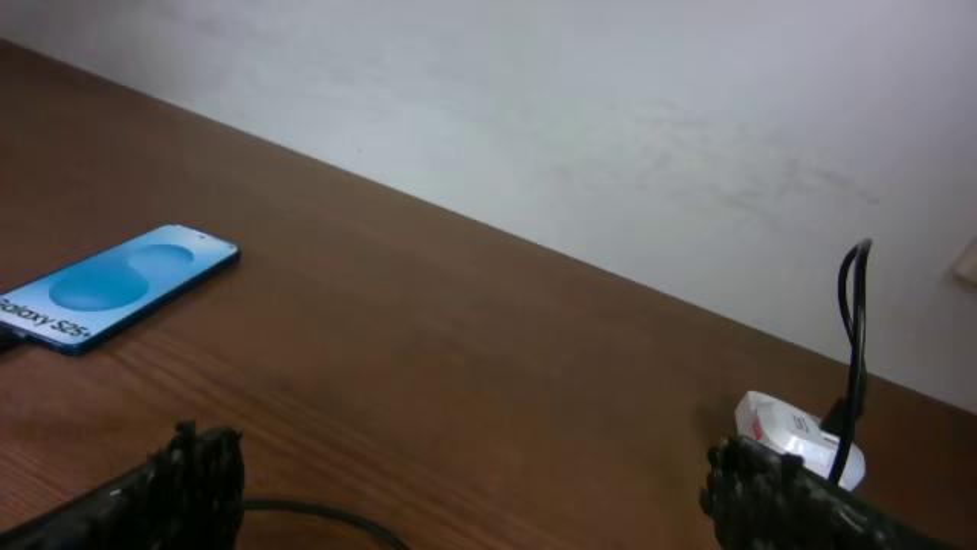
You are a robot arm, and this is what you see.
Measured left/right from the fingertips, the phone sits 26.9 cm to the left.
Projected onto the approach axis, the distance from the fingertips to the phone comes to 21.9 cm.
